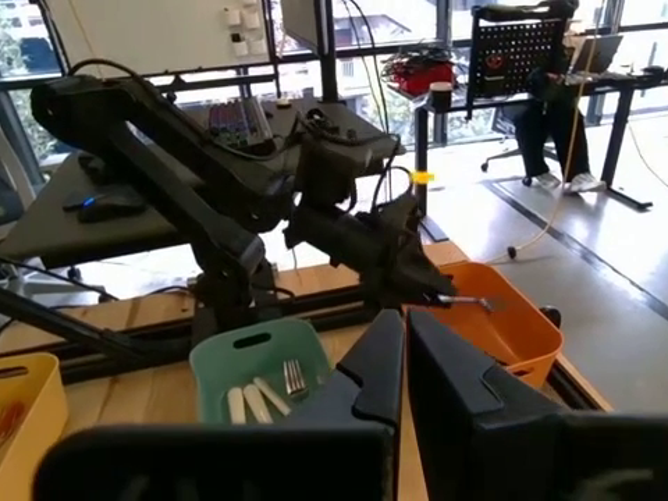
(1) Determine whether the spot at pixel (110, 137) or the spot at pixel (487, 77) is closer to the camera.
Solution: The spot at pixel (110, 137).
(2) Say the depth of the spot at pixel (603, 216). Round it.
Solution: 2.7 m.
(3) What's the depth to the spot at pixel (369, 67)? Round it.
Solution: 3.3 m.
